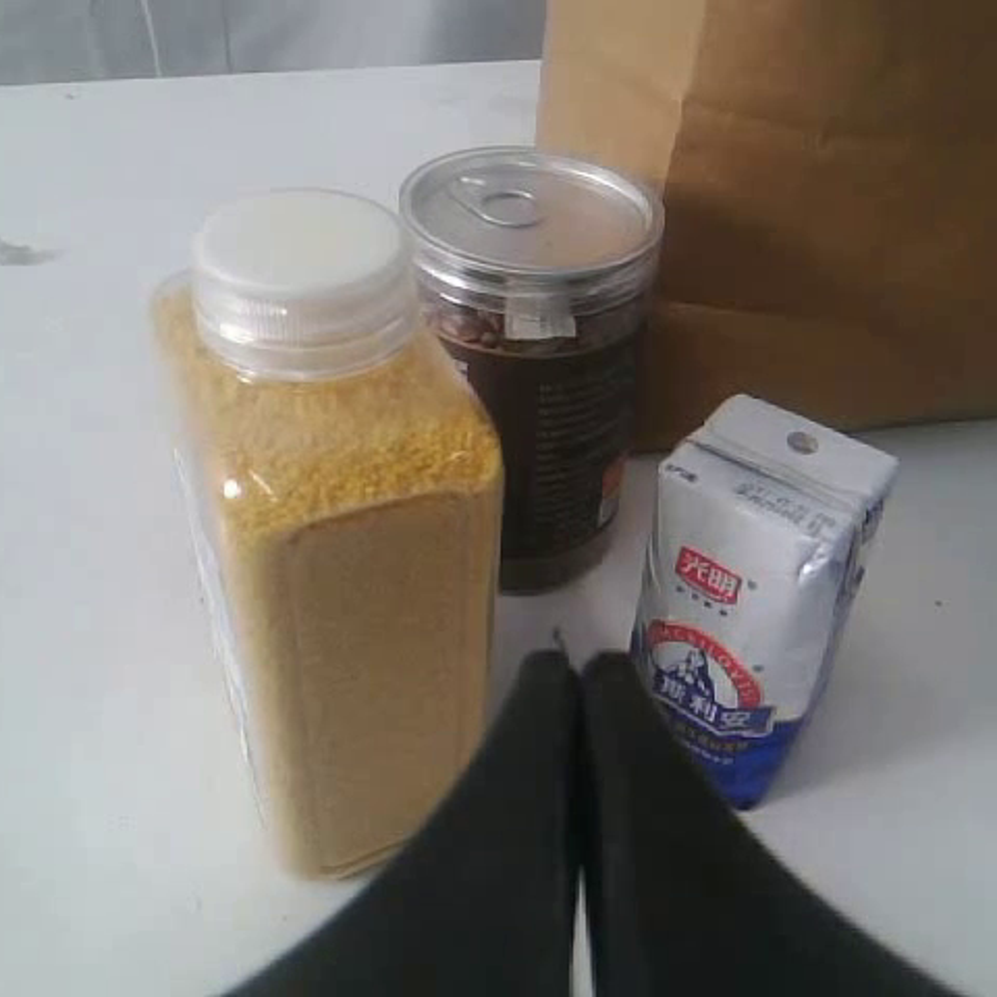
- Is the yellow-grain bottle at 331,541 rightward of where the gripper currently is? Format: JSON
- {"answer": false}
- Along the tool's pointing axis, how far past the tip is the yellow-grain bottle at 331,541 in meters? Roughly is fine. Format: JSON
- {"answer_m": 0.06}
